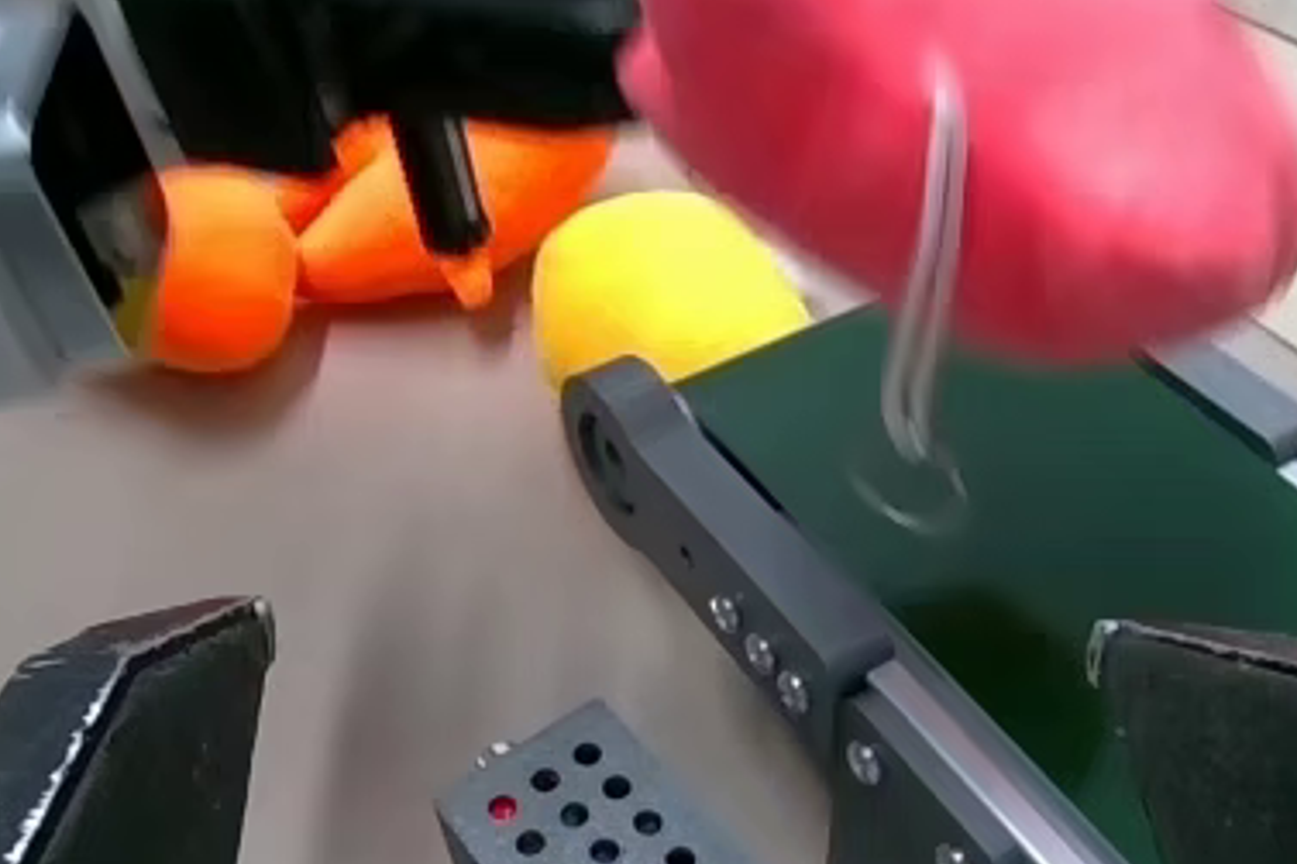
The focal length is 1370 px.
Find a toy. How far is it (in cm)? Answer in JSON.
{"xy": [1137, 184], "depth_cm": 16.1}
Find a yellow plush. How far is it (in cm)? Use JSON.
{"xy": [655, 277], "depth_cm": 33.7}
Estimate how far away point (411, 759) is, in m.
0.292
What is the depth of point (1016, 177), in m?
0.165
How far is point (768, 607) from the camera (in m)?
0.233
